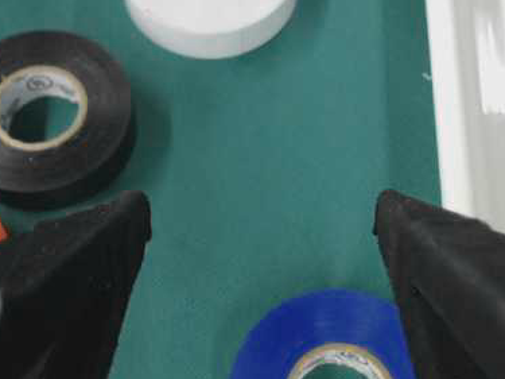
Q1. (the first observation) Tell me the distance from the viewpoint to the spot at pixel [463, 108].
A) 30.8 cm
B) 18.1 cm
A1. A)

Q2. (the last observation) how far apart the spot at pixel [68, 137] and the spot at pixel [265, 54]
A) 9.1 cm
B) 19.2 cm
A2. A)

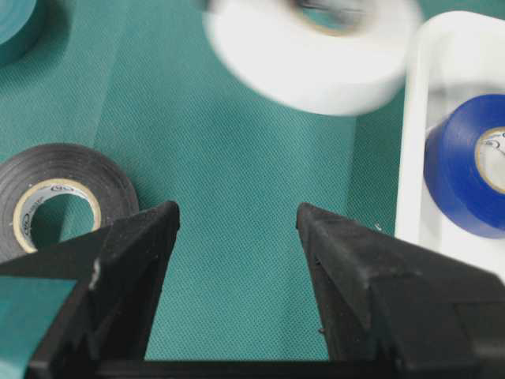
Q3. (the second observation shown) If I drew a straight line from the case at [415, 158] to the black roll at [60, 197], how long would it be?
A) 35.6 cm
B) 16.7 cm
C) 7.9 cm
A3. B)

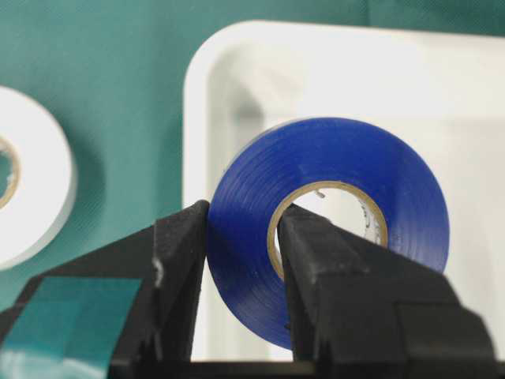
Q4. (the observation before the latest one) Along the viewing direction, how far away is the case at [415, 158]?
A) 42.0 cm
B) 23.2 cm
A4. B)

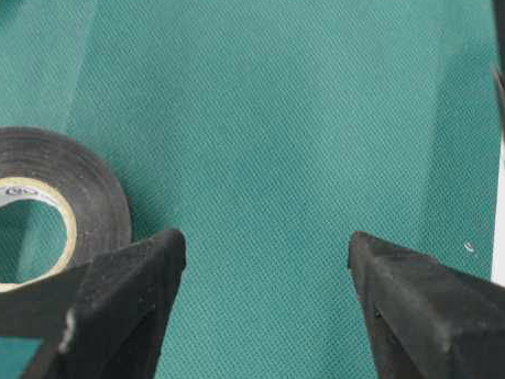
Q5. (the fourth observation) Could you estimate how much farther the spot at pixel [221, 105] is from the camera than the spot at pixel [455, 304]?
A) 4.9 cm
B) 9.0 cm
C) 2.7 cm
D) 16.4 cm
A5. D)

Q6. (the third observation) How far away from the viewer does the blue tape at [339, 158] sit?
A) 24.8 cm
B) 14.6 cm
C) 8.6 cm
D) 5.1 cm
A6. B)

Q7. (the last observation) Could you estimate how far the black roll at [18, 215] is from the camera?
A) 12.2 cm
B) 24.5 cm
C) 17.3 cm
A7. B)

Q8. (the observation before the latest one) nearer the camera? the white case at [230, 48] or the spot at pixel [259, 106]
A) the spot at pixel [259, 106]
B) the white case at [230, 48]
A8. B)

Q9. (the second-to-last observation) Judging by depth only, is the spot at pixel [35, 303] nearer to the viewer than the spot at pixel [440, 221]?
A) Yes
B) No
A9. A)

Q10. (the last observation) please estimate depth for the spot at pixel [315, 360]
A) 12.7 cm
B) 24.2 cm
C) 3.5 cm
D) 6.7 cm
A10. B)

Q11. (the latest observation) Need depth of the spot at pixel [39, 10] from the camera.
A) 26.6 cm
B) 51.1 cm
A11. A)

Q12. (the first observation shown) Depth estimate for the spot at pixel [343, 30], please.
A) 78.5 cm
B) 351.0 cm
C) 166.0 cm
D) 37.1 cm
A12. D)

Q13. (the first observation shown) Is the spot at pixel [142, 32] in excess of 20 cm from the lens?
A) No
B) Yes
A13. B)

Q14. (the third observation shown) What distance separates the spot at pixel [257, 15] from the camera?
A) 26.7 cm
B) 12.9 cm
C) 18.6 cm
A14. A)

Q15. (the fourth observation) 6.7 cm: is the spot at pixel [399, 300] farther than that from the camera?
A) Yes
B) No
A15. A)

